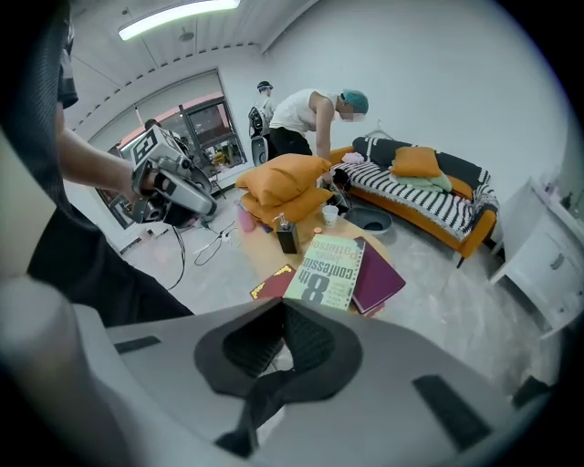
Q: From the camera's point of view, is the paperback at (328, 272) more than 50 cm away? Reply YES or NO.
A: NO
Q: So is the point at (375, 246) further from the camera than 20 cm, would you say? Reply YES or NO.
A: YES
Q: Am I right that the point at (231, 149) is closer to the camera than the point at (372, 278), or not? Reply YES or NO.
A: NO
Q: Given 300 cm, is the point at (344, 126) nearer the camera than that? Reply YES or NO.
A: YES
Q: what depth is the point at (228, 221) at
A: It's roughly 184.6 cm from the lens.
